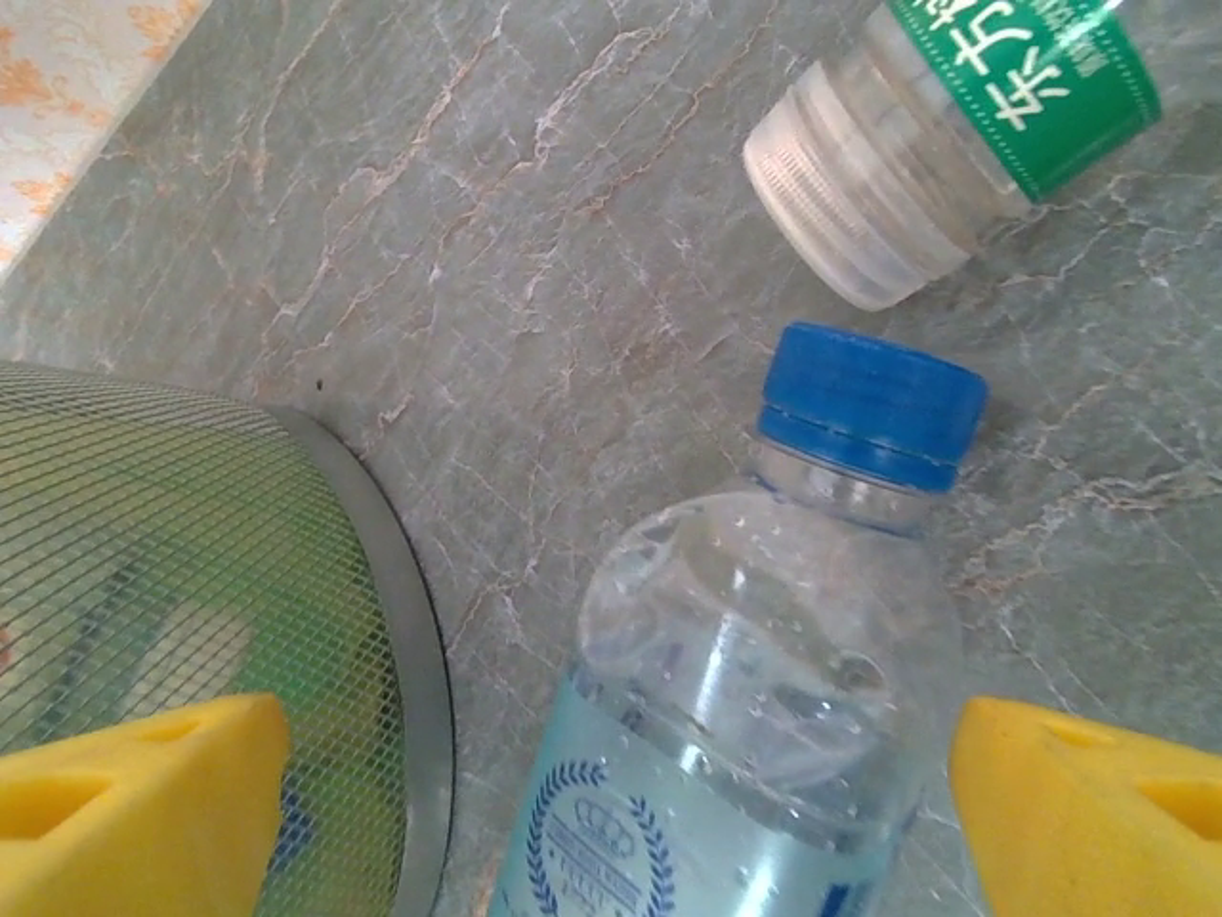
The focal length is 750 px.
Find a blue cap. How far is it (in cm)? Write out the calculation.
Position in the image: (888, 411)
Edges: (770, 372), (971, 440)
Apparent span = sqrt((971 - 770)^2 + (440 - 372)^2) = 212 px
Real span: about 3.0 cm
Depth = focal length * real span / apparent span = 750 * 3.0 / 212 = 10.6 cm
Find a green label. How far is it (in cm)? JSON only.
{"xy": [1045, 75], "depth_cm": 9.6}
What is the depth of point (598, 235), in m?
0.185
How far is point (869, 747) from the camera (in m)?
0.096
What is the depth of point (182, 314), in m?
0.302
